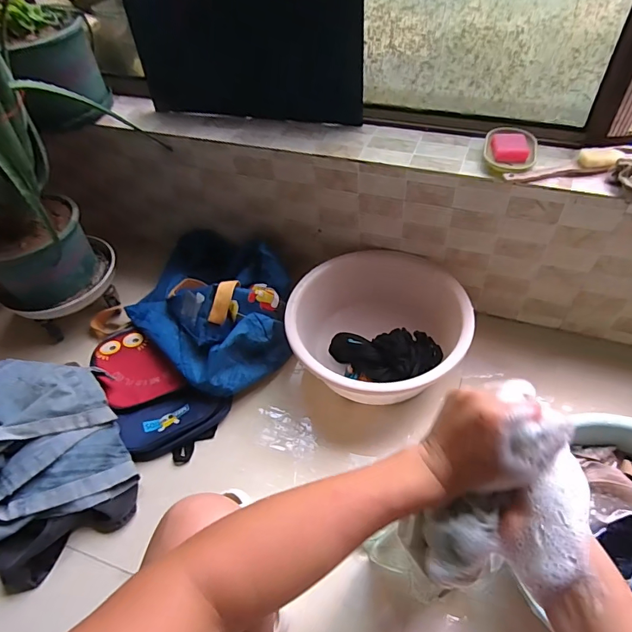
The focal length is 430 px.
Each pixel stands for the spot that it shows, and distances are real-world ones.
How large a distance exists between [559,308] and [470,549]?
80.0 cm

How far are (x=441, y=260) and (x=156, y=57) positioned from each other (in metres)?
0.774

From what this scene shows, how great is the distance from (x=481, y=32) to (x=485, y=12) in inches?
1.15

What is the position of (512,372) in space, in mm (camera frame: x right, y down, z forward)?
(456, 135, 972)

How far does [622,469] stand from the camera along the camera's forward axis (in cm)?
67.9

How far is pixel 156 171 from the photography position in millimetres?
1137

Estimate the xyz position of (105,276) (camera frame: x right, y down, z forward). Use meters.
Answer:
(-0.527, -0.090, 1.148)

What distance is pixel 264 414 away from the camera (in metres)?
0.921

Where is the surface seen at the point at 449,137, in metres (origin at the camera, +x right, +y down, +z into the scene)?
(0.274, -0.354, 0.917)

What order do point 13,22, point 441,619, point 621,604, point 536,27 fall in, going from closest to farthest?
1. point 621,604
2. point 441,619
3. point 536,27
4. point 13,22

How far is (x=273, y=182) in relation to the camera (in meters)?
1.039

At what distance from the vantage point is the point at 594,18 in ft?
2.505

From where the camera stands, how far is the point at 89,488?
0.775m

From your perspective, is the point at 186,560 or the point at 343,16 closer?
the point at 186,560

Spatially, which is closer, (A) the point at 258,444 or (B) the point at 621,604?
(B) the point at 621,604

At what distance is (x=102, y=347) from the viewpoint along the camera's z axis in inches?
40.75

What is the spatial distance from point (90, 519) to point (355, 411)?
561 mm

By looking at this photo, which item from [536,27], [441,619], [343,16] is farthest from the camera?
[343,16]

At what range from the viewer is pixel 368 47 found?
3.075 ft

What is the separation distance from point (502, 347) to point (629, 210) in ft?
1.294

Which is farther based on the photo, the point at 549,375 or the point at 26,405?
the point at 549,375

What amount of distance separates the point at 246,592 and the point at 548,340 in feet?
3.380

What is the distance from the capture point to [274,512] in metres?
0.307
